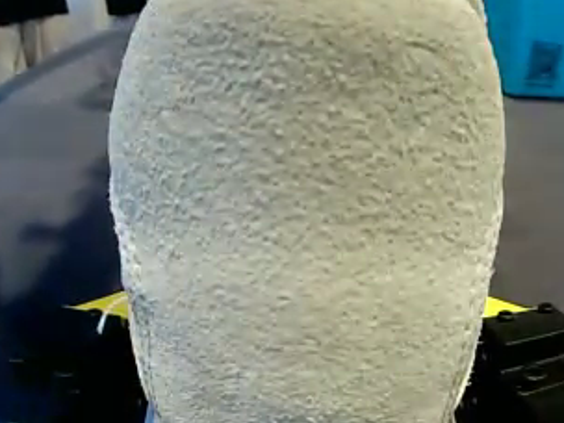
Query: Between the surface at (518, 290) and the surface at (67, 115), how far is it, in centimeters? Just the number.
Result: 37.0
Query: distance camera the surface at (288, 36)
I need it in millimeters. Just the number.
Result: 50
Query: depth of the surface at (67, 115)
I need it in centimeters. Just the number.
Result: 32.0
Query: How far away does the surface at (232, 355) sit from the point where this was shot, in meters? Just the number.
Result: 0.060
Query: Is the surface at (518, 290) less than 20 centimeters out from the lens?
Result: Yes
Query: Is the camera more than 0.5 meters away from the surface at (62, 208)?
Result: No
